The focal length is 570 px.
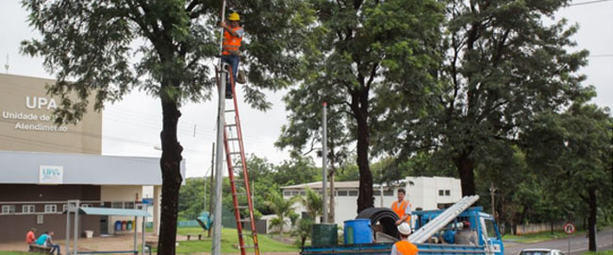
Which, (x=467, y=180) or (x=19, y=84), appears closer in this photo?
(x=467, y=180)

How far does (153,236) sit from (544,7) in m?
24.7

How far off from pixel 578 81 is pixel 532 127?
12.9 feet

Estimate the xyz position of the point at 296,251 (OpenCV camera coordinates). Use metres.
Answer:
(-0.57, 7.12, 32.62)

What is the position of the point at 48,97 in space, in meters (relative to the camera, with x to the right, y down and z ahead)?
(-17.87, -2.06, 39.41)

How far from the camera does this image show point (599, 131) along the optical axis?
28344 mm

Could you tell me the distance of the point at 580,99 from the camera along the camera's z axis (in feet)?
90.7

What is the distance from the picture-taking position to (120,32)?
49.4 ft

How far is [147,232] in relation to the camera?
38.2 meters

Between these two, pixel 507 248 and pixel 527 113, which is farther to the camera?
pixel 507 248

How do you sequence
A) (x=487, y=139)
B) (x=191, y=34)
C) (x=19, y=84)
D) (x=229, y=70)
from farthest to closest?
1. (x=19, y=84)
2. (x=487, y=139)
3. (x=191, y=34)
4. (x=229, y=70)

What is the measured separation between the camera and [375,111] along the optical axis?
961 inches

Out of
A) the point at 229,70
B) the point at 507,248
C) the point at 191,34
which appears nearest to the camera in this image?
the point at 229,70

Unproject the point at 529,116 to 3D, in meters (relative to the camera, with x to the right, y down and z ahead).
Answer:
(10.35, -0.50, 26.38)

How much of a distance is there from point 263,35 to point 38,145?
27.9 meters

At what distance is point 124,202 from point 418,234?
27.1 meters

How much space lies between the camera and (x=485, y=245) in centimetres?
1501

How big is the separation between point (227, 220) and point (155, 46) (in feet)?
147

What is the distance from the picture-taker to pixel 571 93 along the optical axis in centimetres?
2766

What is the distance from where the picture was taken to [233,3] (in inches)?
646

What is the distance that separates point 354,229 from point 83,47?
9.15 m

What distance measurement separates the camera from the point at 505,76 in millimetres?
25953
